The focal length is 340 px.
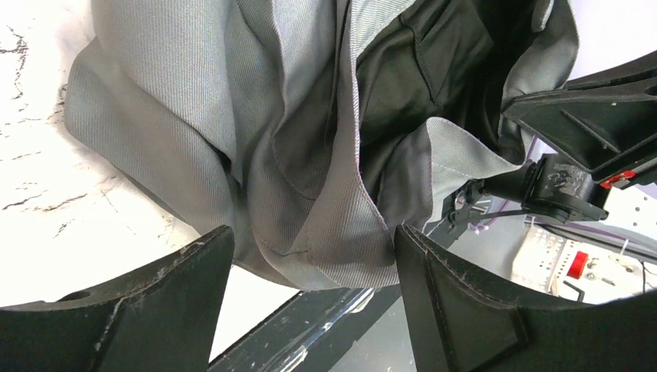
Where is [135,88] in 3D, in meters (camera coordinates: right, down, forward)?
(-0.078, -0.040, 0.132)

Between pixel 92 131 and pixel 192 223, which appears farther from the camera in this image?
pixel 192 223

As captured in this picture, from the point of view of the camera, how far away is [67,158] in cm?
15.4

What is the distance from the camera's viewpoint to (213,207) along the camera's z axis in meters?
0.16

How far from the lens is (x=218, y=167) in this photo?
15.0 centimetres

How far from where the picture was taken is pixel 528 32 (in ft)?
0.79

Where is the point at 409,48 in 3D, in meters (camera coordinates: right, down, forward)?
(0.055, -0.099, 0.235)

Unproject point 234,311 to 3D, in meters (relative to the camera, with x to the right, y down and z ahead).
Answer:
(-0.073, 0.092, 0.252)

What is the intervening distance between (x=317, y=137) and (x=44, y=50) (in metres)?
0.12

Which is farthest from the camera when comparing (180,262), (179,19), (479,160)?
(479,160)

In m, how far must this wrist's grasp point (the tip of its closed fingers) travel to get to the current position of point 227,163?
0.05

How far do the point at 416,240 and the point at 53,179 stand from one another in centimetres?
16.3

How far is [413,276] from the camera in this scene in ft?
0.37

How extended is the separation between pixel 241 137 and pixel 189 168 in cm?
2.9

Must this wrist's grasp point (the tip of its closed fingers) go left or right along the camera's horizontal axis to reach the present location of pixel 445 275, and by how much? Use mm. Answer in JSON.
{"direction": "right", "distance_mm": 37}

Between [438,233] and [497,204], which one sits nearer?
[438,233]

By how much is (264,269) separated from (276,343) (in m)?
0.15

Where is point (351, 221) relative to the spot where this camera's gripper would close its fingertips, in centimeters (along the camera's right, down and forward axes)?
(1.5, -0.7, -1.8)

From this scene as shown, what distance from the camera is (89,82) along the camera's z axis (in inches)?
5.48

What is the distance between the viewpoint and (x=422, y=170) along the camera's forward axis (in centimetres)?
20.7

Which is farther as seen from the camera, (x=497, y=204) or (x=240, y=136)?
(x=497, y=204)

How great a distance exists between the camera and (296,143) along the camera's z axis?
0.544 feet

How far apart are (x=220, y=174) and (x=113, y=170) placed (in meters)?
0.06

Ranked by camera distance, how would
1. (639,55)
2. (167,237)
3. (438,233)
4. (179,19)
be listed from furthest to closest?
(639,55) → (438,233) → (167,237) → (179,19)

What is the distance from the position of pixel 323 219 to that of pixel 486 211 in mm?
496

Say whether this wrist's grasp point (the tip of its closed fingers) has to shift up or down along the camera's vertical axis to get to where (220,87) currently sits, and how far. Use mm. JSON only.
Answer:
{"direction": "up", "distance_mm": 60}

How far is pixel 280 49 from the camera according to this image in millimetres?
145
